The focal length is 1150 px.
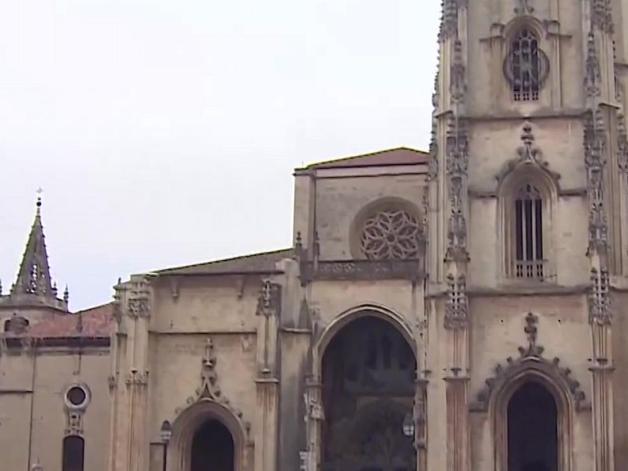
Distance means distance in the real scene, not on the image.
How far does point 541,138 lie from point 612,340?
8.23 m

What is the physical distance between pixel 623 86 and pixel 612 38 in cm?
684

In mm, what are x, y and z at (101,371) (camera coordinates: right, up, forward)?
(-9268, -5985, 51598)

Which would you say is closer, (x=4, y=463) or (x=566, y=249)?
(x=566, y=249)

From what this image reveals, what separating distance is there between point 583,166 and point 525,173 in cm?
225

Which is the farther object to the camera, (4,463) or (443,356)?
(4,463)

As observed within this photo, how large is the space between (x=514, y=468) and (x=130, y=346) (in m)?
15.5

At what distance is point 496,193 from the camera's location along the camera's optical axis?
43050 mm

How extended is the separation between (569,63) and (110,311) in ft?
86.1

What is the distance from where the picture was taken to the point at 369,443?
45943 mm

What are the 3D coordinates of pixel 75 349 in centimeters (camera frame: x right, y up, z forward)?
(-1054, -510, 5249)

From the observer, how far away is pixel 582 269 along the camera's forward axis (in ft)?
136

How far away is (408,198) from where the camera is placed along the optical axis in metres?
50.5

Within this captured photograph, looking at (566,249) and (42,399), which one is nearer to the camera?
(566,249)

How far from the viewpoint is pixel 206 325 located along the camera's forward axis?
151 ft

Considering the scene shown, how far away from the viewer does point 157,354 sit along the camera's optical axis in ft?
151

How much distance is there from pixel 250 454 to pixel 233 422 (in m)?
1.53

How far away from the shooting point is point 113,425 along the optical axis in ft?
149

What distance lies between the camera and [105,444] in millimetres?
50201

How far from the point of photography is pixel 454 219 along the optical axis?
42.2 meters

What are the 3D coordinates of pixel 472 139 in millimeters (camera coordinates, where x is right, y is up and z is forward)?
(6061, 3667, 43660)
